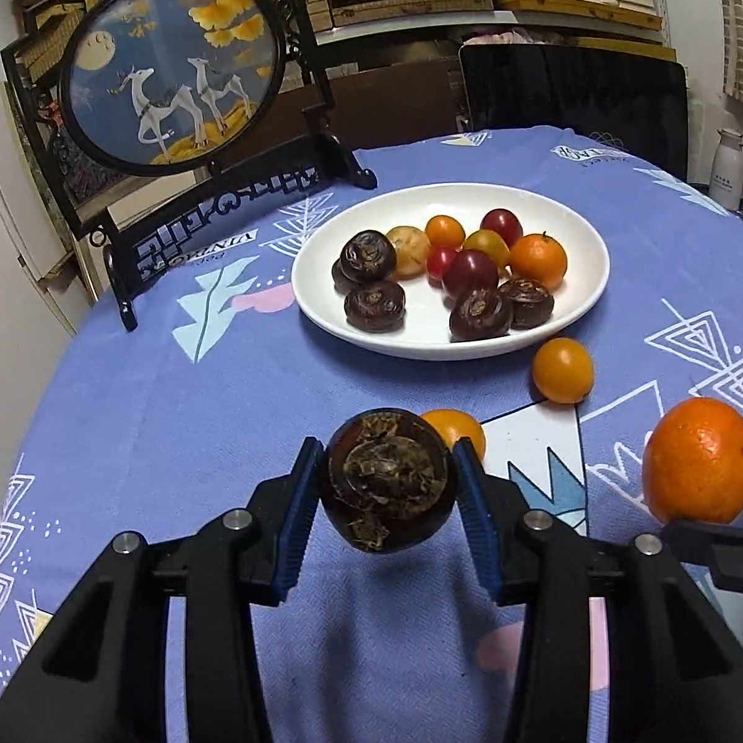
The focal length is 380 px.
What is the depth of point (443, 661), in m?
0.123
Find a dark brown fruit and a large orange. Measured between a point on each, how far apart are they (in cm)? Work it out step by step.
Dark brown fruit: at (390, 487), depth ≈ 9.6 cm
Large orange: at (699, 459), depth ≈ 8.0 cm
Difference across the image ≈ 9.1 cm
Depth difference = 9.6 − 8.0 = 1.6 cm
Total distance = √(difference across the image² + depth difference²) = √(9.1² + 1.6²) = 9.2 cm
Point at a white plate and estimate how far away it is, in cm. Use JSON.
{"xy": [427, 323], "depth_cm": 26.8}
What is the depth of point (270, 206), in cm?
50.9
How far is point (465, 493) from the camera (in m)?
0.098
